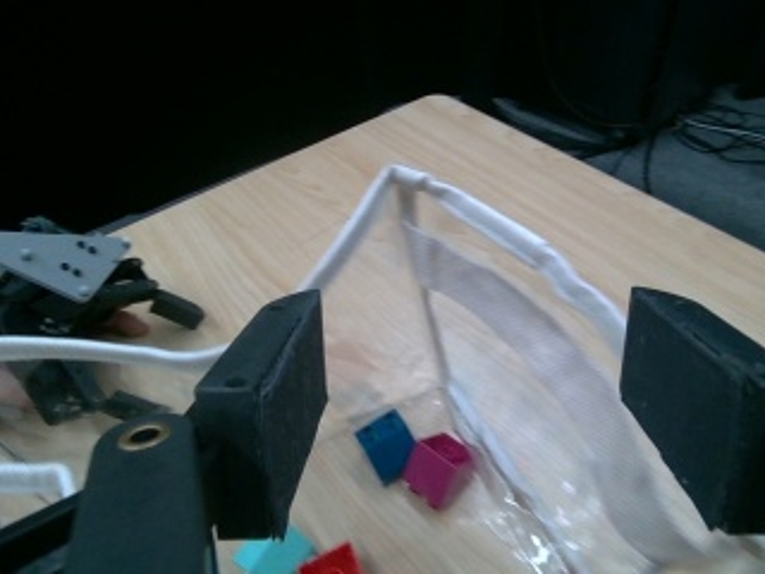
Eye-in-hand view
Q: Could you tell me whether the blue brick near [386, 438] would fit into a gap 0.6 inches wide? Write 1 for yes and 0 for no.
A: 0
Q: What's the distance to the magenta brick near [438, 467] from the camera position?
A: 12.2 inches
Q: The blue brick near [386, 438] — depth?
A: 12.8 inches
